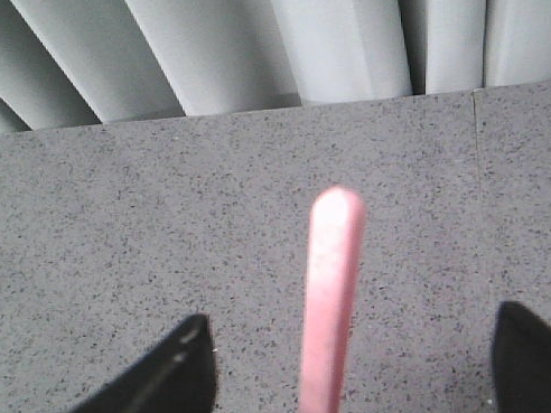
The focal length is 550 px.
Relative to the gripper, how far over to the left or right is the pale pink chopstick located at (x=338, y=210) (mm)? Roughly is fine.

Left by 4mm

